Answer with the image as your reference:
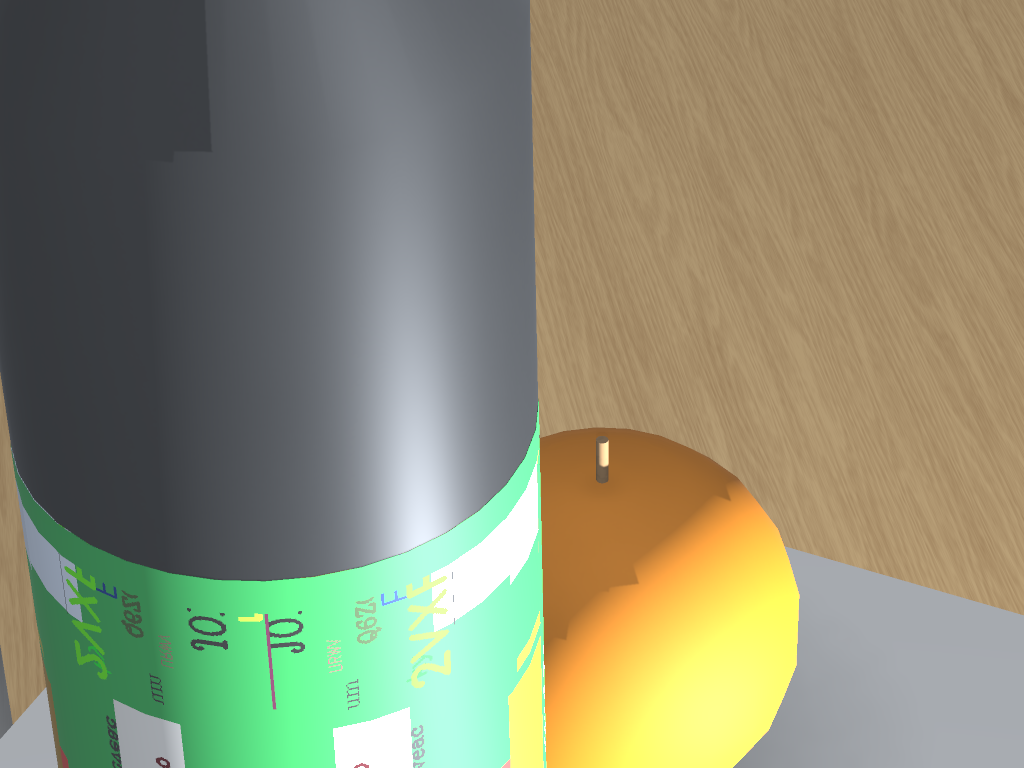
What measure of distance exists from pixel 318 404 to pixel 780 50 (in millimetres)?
2807

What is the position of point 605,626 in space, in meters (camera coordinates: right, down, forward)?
(0.018, 0.048, 0.625)

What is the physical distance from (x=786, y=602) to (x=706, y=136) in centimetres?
249.3

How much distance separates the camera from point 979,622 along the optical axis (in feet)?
2.359

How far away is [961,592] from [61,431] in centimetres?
212.7

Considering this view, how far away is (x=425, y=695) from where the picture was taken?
0.522m

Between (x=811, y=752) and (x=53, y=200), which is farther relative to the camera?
(x=811, y=752)

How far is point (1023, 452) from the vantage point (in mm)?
2714

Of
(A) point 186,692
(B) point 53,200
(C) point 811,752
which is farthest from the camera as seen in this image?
(C) point 811,752

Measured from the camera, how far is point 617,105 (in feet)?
10.402

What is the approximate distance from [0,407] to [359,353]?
2.359 metres

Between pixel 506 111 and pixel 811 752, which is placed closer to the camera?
pixel 506 111

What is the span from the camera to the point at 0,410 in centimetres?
279.3

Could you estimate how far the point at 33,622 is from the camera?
8.421 feet

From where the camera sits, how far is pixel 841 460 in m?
2.711

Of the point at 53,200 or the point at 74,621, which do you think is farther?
the point at 74,621

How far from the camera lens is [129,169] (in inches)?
17.86

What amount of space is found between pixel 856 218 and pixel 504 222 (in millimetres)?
2540

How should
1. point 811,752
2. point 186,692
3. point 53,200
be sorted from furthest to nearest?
1. point 811,752
2. point 186,692
3. point 53,200

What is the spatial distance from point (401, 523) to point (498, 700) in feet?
0.176

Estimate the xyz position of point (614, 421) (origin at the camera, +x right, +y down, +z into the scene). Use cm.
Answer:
(8.9, 3.2, 276.1)

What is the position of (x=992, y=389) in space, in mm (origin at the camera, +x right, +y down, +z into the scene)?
(420, 5, 2786)

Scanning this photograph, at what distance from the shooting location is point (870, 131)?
10.244ft
